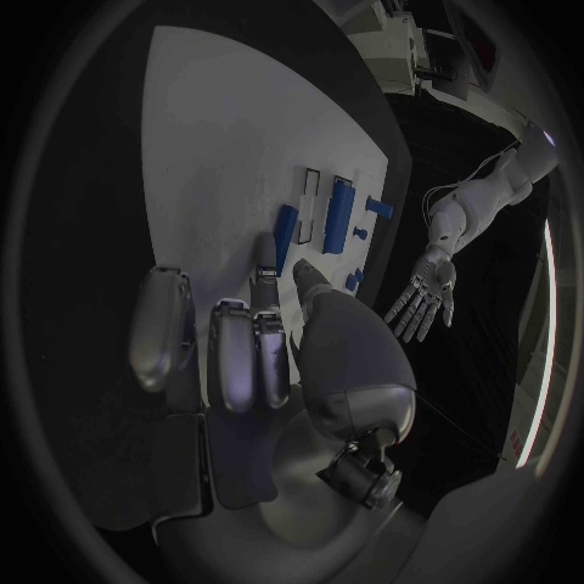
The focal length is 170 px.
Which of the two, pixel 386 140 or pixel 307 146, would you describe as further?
pixel 386 140

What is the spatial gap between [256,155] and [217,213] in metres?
0.043

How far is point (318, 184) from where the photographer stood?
0.137 m

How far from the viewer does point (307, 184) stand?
130mm

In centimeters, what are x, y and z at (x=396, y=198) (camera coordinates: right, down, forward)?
(33.7, -23.1, 41.5)

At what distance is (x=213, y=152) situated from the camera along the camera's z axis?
80 millimetres

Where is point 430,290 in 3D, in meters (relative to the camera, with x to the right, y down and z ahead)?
(0.315, -0.002, 0.283)

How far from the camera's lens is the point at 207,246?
102 millimetres

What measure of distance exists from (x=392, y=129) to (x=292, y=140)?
1.021 feet

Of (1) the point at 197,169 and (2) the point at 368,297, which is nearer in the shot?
(1) the point at 197,169

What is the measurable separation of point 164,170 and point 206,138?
0.093 ft

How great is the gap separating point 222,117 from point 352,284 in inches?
10.97

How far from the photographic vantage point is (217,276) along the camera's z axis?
116 mm

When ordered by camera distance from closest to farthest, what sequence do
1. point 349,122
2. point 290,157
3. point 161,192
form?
point 161,192
point 290,157
point 349,122

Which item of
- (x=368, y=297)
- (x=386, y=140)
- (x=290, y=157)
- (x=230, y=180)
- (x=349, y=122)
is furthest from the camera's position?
(x=368, y=297)

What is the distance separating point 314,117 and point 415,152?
1.255 metres

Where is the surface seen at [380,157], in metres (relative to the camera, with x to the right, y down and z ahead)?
(0.171, -0.199, 0.237)

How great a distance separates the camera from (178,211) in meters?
0.079

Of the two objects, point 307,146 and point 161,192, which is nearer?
point 161,192

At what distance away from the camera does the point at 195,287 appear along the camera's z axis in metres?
0.105

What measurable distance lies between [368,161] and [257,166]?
0.203m

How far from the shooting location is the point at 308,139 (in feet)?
0.403

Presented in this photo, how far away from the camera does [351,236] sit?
24.0cm
